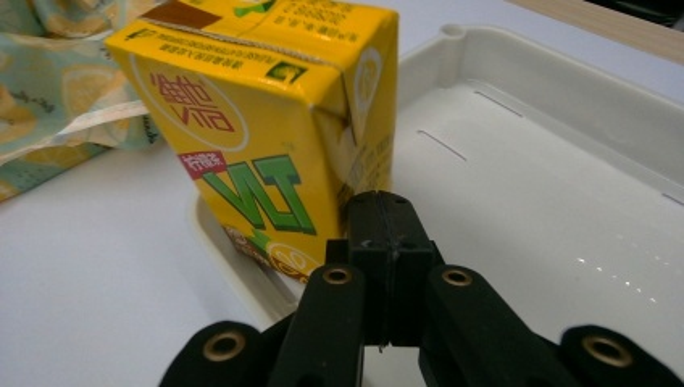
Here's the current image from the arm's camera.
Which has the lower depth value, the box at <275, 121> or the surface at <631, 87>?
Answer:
The box at <275, 121>
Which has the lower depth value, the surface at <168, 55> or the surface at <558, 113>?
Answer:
The surface at <168, 55>
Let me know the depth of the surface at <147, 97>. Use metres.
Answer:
~0.093 m
